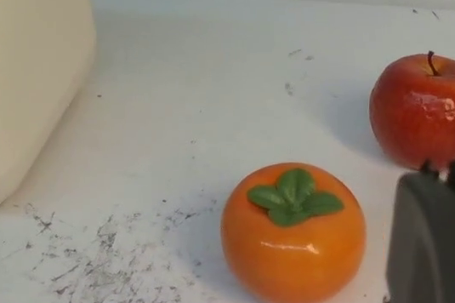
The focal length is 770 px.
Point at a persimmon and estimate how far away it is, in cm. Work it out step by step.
Position in the image: (292, 212)
Edges: (260, 168), (325, 299)
Apparent size = √((325 − 260)² + (299 − 168)²) = 146 px
True size ≈ 8.4 cm
Depth = focal length × true size ÷ apparent size = 770 × 8.4 ÷ 146 = 44.3 cm
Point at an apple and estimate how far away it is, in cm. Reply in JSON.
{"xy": [428, 94], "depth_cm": 51.4}
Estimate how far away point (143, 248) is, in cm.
50.6
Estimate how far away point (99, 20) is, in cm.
84.8
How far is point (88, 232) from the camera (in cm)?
52.6
